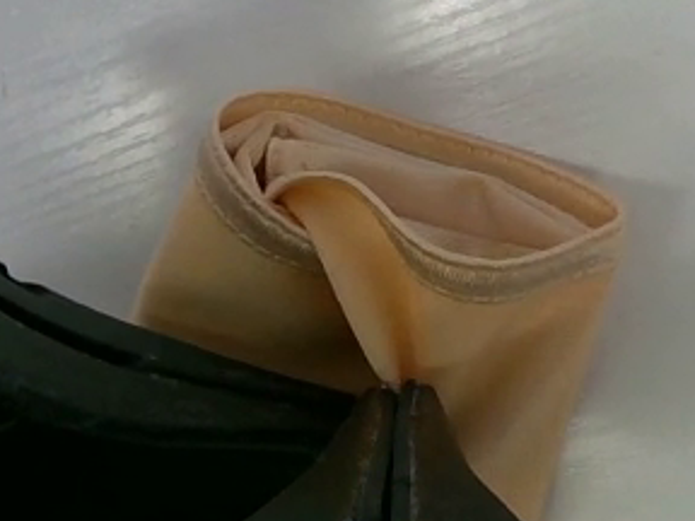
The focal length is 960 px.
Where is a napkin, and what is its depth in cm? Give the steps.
Position in the image: (454, 283)
Endpoints: (184, 198), (587, 364)
Span in the image = √((587 − 184)² + (364 − 198)²) = 436 px
Actual span ≈ 7.0 cm
Distance = focal length × actual span / span in the image = 960 × 7.0 / 436 = 15.4 cm
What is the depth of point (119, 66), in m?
0.177
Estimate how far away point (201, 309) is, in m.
0.155
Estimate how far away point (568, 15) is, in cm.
15.2
